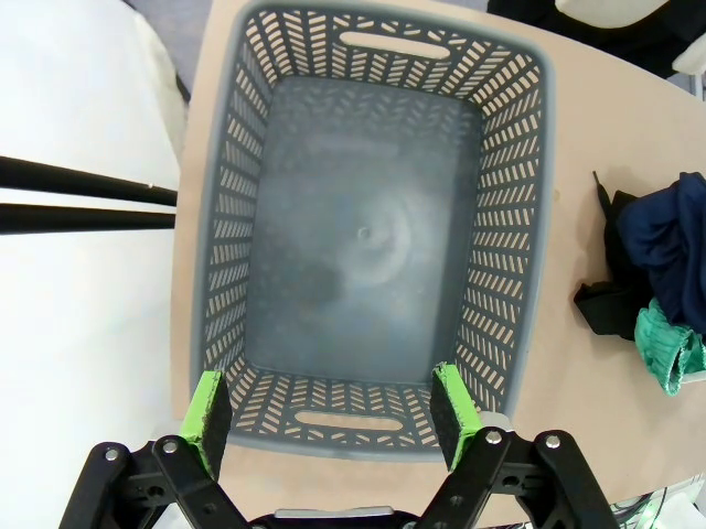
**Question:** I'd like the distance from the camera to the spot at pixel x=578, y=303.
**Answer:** 14.6 inches

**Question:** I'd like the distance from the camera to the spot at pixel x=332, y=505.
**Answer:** 15.6 inches

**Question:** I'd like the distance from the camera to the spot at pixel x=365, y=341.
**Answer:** 14.8 inches

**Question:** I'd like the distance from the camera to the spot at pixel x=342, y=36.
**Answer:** 10.9 inches

